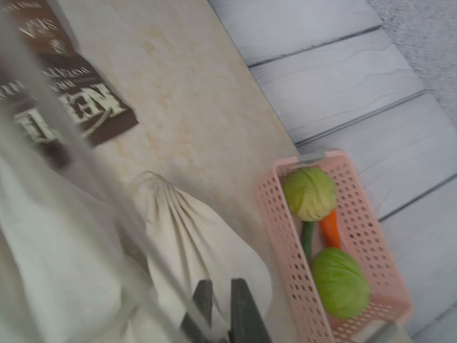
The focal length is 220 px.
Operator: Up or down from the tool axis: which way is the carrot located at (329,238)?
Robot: Move the gripper down.
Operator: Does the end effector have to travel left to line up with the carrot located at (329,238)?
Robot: no
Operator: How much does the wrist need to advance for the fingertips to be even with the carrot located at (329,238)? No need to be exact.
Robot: Around 11 in to go.
